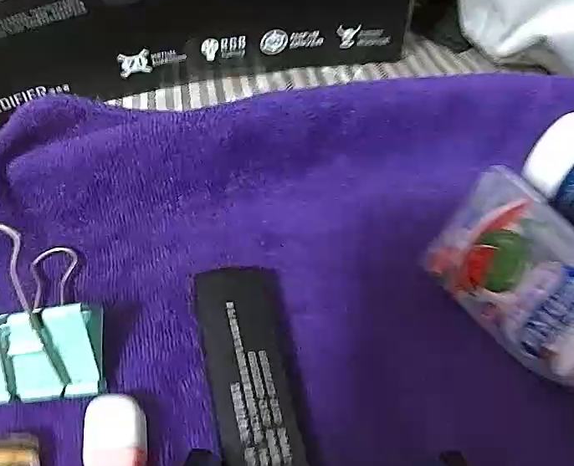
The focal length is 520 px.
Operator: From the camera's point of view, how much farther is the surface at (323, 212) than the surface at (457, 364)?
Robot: The surface at (323, 212) sits 1.3 inches further back.
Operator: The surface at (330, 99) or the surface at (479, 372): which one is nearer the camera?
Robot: The nearer one is the surface at (479, 372).
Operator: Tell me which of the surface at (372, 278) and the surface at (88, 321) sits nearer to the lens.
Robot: The nearer one is the surface at (88, 321).
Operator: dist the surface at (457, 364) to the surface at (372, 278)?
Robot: Close to 1.5 inches.
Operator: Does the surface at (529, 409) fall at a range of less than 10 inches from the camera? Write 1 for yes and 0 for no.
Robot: 1
